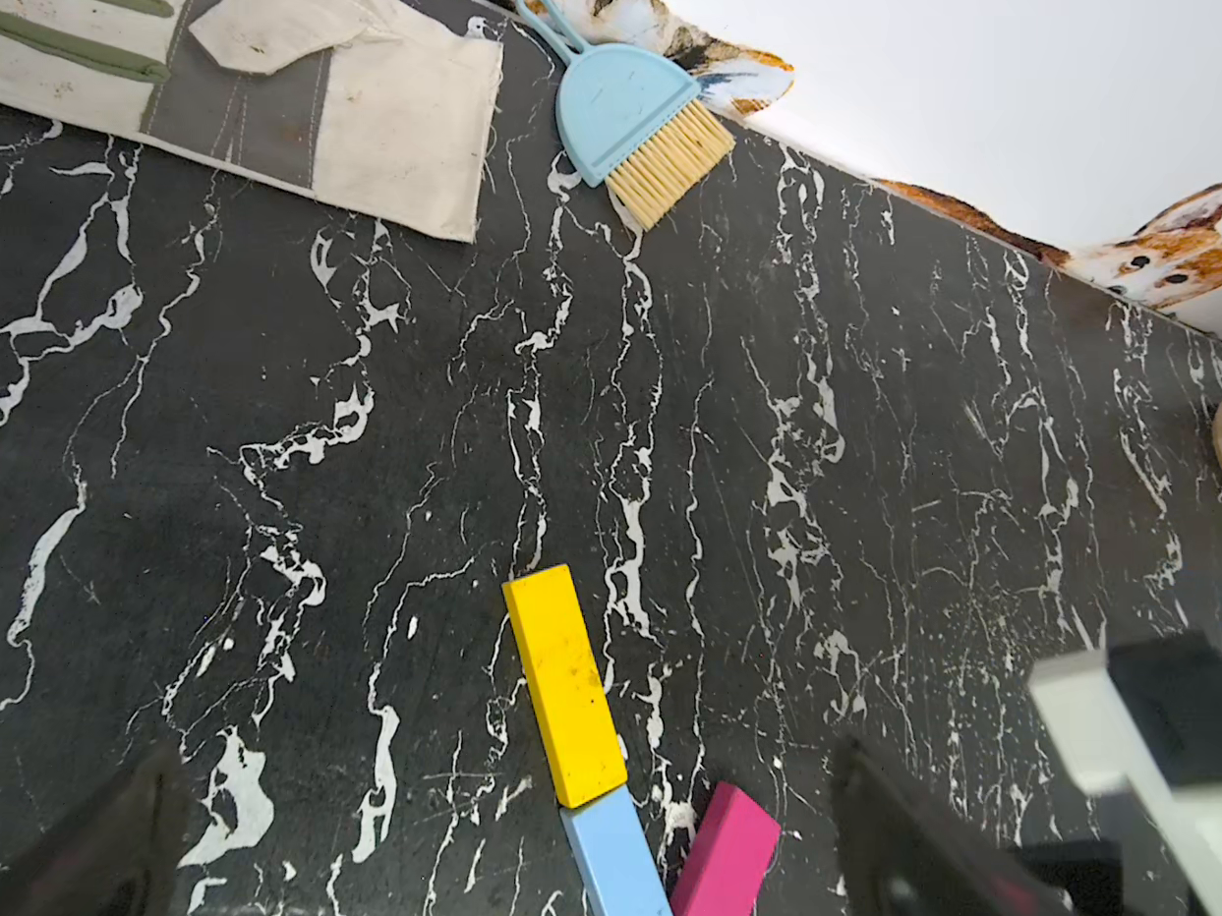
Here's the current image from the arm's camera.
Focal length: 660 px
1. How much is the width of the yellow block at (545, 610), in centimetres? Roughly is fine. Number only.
3
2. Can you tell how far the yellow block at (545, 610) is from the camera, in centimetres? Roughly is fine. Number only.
30
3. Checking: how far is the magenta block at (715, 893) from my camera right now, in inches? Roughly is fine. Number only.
11
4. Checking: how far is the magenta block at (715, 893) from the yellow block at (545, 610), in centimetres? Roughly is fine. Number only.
13
